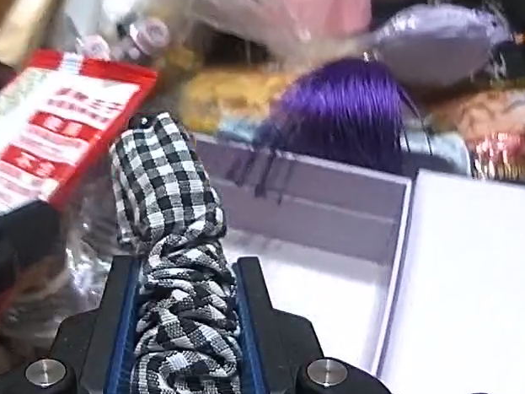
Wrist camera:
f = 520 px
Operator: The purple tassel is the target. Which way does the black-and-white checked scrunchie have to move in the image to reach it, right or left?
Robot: right
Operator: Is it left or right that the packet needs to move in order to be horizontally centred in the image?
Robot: right
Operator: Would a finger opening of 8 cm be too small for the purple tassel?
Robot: nope
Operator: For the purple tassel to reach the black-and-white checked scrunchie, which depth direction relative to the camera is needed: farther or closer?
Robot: closer
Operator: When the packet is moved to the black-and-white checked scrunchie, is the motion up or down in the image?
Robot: down
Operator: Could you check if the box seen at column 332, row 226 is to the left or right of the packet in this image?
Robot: right
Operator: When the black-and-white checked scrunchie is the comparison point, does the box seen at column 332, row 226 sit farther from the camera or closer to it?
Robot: farther
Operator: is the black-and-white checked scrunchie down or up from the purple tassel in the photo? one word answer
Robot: down
